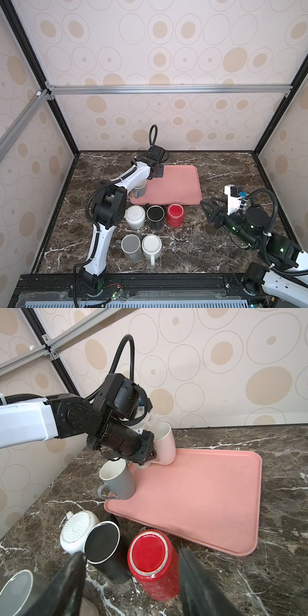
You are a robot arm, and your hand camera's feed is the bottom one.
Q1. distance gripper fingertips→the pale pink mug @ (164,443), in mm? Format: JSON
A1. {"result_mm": 396}

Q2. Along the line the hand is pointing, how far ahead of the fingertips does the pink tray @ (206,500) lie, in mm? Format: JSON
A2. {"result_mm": 272}

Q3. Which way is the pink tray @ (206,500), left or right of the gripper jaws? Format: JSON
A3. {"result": "right"}

